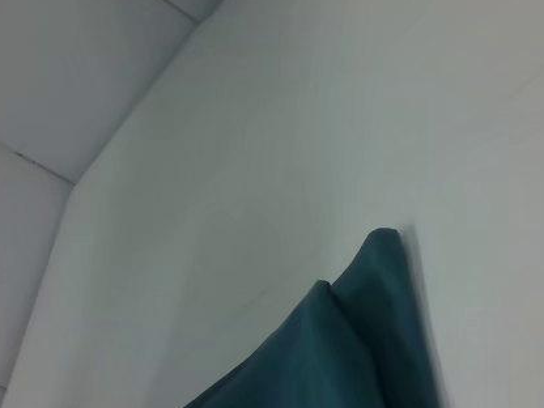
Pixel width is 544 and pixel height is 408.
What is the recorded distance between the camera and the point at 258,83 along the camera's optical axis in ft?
2.419

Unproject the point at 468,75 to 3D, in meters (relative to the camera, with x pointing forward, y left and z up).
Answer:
(0.438, -0.105, 0.068)

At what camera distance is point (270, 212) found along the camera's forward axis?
0.569m

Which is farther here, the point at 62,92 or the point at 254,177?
the point at 62,92

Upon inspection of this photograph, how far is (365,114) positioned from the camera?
518 millimetres

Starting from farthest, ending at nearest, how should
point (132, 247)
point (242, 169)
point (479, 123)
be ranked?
point (132, 247), point (242, 169), point (479, 123)

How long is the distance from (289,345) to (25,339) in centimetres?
71.9

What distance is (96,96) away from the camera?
1138 mm

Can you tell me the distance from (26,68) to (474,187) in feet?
2.816

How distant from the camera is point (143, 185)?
917 mm

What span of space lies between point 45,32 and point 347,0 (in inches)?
21.71

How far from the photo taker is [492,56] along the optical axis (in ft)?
1.405

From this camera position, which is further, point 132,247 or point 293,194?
point 132,247

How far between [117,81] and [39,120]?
0.144 metres

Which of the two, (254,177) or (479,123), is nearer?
(479,123)

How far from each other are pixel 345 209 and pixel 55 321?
0.585 meters

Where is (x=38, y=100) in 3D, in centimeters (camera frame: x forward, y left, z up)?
(114.1, 33.8, 15.0)

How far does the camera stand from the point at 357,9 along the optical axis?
0.619 metres

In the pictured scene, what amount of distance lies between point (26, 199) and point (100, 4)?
336 mm

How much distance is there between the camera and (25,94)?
113.4 cm

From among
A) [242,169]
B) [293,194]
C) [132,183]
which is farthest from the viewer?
[132,183]

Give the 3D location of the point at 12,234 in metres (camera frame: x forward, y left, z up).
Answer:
(1.146, 0.381, -0.045)

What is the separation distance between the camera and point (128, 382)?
642 millimetres
